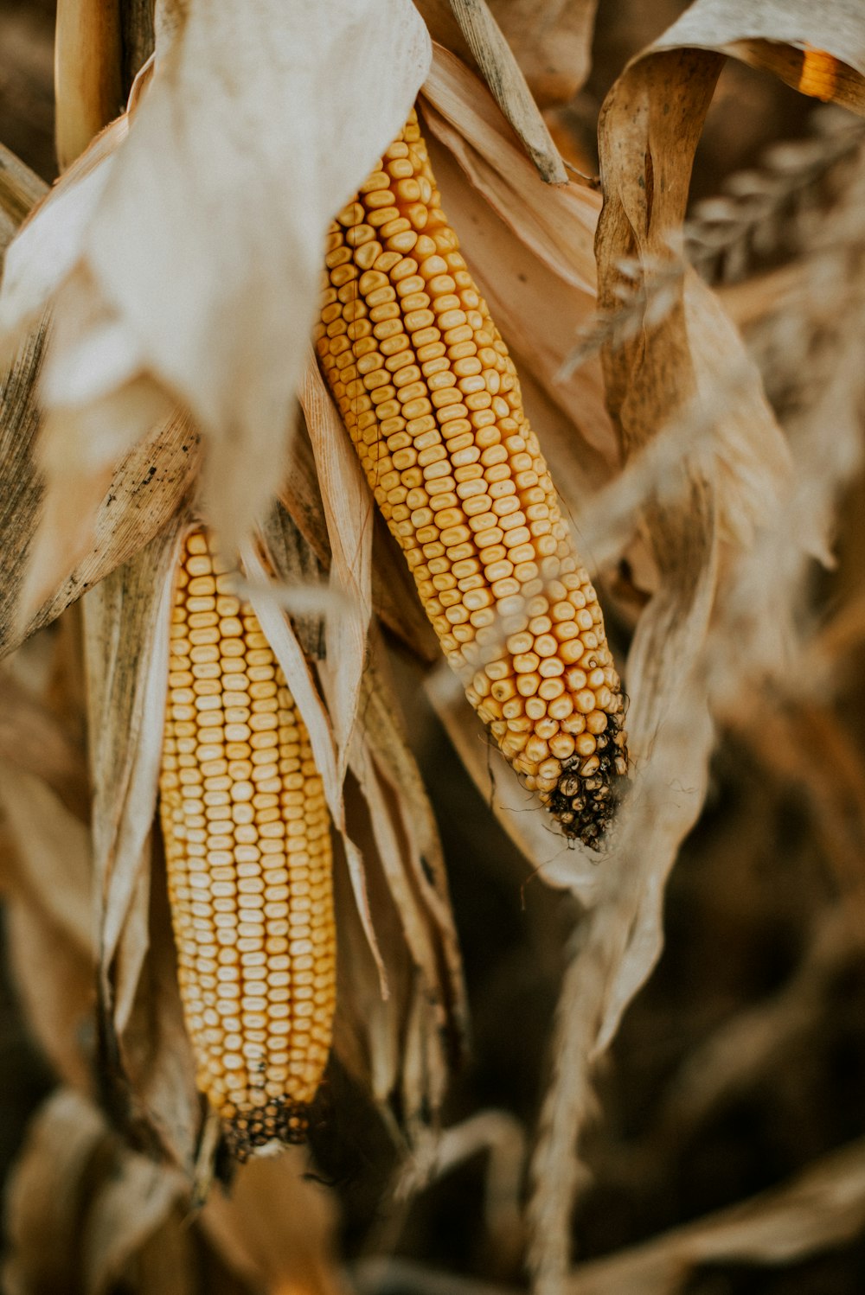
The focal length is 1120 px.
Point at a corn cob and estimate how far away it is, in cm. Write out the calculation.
Pixel: (470, 489)
Edges: (362, 189), (594, 837)
Size in pixels = √((594 - 362)² + (837 - 189)²) = 688 px
True size ≈ 18.0 cm
Depth = focal length × true size / size in pixels = 1120 × 18.0 / 688 = 29.3 cm
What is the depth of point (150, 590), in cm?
33.2
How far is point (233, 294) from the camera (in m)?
0.22
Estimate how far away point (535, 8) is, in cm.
38.3
